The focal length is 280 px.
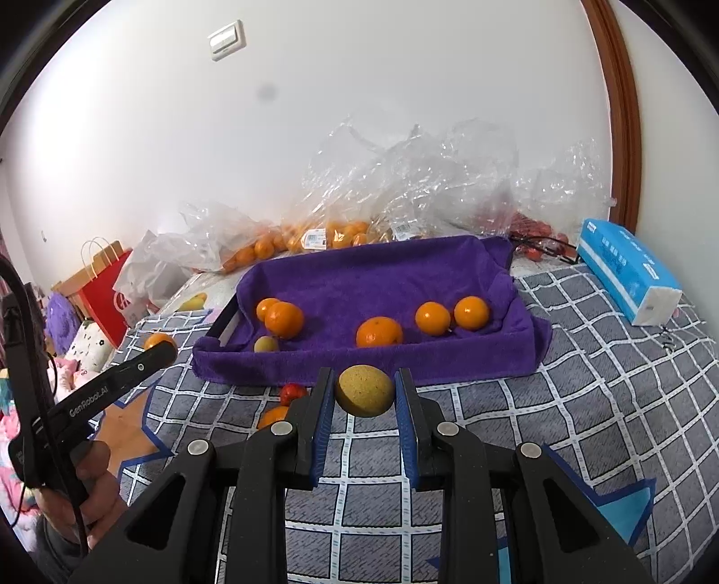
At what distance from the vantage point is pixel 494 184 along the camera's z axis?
0.32m

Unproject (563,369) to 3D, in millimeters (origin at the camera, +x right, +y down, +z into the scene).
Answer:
(172, 55, 190)

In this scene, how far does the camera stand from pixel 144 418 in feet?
0.72

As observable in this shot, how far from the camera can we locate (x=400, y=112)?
407 mm

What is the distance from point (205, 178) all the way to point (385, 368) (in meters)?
0.60

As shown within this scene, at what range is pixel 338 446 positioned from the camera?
18.9 cm

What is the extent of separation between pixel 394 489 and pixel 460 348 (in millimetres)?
116

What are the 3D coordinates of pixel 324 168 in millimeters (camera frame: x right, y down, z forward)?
(-70, -238, 433)

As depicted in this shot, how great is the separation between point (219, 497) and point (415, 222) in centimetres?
40.1

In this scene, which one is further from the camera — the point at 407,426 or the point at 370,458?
the point at 370,458

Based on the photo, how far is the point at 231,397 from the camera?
242 mm

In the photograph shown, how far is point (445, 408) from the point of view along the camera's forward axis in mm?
200

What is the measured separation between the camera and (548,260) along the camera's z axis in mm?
326

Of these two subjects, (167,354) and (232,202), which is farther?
(232,202)

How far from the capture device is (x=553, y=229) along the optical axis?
1.173 ft

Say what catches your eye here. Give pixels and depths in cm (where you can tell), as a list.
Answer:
- red fruit [292,392]
- checked blanket [584,382]: 16.9 cm
- small greenish fruit [265,345]: 25.9 cm
- orange [273,416]
- purple tray [382,279]: 36.5 cm
- blue tissue pack [629,274]

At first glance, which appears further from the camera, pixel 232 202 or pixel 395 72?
pixel 232 202

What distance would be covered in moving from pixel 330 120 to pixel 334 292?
1.111 ft
